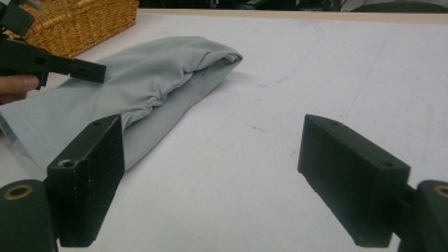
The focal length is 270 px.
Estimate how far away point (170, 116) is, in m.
0.286
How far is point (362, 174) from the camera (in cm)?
7.1
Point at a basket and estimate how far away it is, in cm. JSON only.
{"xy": [86, 13], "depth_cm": 49.0}
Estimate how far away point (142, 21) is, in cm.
60.7
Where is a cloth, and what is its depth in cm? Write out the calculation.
Position in the image: (171, 69)
Edge pixels: (27, 154), (241, 56)
Apparent size = √((241 - 27)² + (154 - 56)²) = 235 px
Physical size ≈ 24.1 cm
Depth = focal length · physical size / apparent size = 270 · 24.1 / 235 = 27.7 cm
